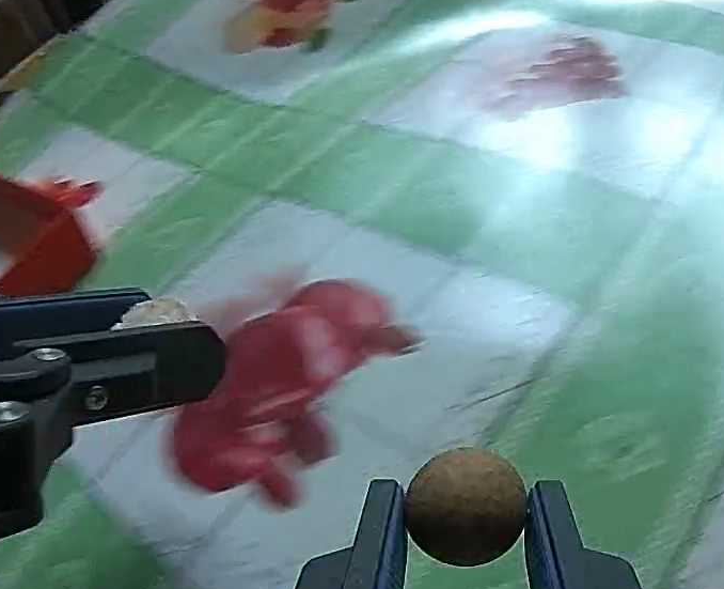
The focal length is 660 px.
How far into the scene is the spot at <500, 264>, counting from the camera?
approximately 219mm
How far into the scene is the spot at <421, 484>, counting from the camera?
approximately 116mm
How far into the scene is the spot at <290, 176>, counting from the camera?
approximately 289mm
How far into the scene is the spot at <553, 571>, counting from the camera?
approximately 88mm
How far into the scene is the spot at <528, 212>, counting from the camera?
approximately 235mm
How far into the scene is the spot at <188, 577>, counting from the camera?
approximately 166mm
